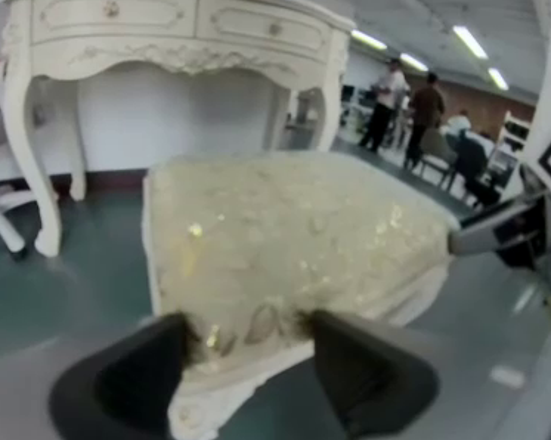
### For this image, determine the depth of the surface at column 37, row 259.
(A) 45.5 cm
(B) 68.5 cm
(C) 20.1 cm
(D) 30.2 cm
(A) 45.5 cm

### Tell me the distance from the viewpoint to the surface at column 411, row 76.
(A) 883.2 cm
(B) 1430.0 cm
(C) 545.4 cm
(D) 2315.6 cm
(C) 545.4 cm

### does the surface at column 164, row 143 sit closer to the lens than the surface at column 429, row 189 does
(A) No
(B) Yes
(B) Yes

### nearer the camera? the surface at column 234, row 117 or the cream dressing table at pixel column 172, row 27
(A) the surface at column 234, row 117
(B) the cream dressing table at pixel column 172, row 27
(B) the cream dressing table at pixel column 172, row 27

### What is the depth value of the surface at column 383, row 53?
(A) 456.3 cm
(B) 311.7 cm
(A) 456.3 cm

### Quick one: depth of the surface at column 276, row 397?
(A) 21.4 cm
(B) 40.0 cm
(B) 40.0 cm

